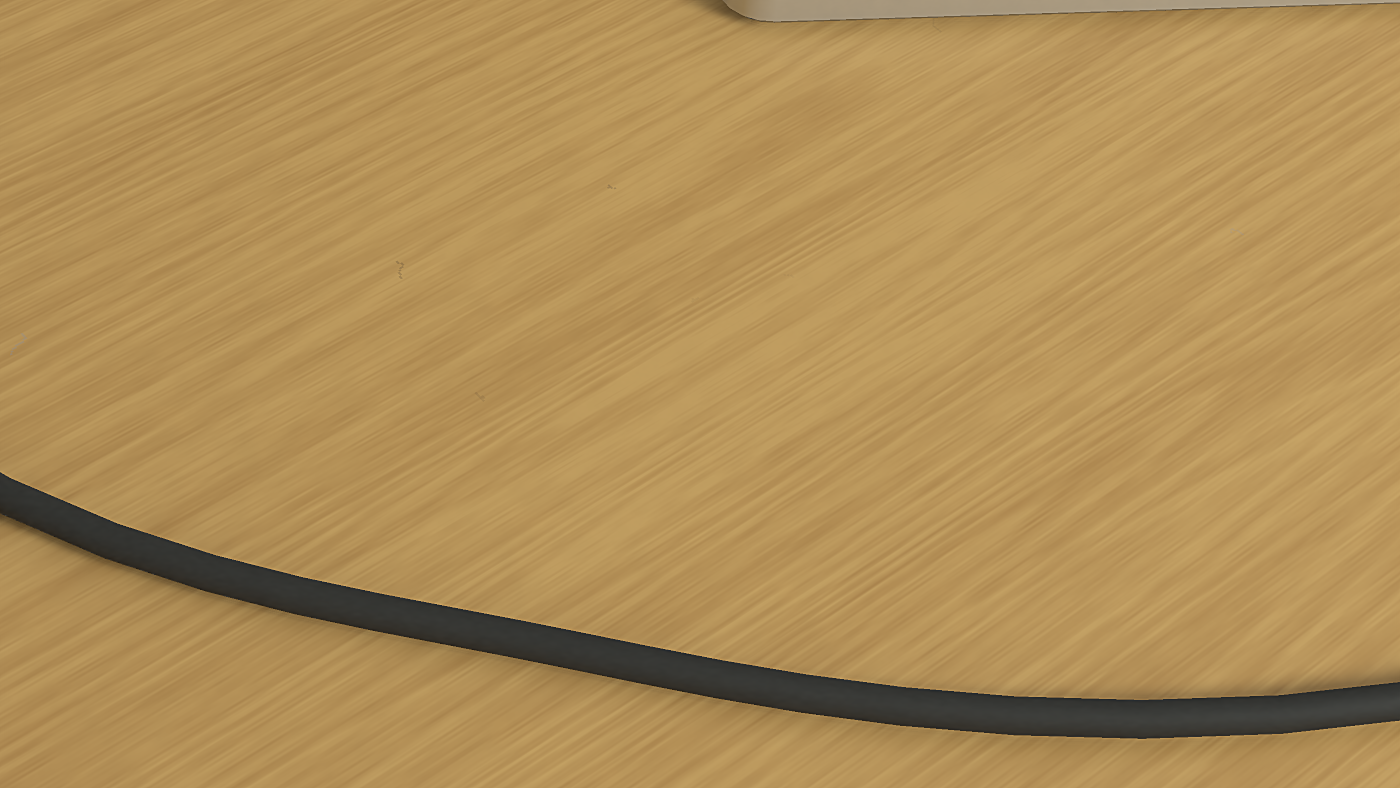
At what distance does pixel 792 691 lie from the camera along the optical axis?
1.019ft

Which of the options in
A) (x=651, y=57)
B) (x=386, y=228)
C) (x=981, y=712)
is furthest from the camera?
(x=651, y=57)

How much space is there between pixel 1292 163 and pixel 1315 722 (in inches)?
4.13

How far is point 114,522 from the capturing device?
1.064 ft

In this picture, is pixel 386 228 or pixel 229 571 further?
pixel 386 228

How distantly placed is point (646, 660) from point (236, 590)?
0.174ft

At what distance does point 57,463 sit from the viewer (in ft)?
1.101

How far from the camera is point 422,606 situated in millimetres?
317

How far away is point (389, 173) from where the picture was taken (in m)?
0.374

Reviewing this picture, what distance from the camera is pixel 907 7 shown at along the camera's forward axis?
0.397 metres

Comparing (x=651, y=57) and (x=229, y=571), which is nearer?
(x=229, y=571)

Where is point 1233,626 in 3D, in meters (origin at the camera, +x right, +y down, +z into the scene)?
(0.069, 0.030, 0.325)

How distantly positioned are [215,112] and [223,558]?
89 mm

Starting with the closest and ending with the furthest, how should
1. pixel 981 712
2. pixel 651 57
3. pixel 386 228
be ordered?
pixel 981 712, pixel 386 228, pixel 651 57

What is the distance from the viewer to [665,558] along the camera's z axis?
32.9 centimetres

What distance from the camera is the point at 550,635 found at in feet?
1.031

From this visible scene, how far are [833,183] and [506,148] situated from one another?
0.050 meters

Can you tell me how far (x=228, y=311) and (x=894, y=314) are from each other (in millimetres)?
95

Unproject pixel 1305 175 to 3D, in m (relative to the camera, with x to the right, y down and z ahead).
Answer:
(0.092, -0.033, 0.381)

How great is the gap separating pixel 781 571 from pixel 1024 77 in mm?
106

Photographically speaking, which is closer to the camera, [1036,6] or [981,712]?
[981,712]

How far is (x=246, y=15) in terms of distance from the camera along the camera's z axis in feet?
1.300

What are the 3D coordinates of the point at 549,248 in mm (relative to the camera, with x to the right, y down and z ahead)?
(-22, -21, 365)
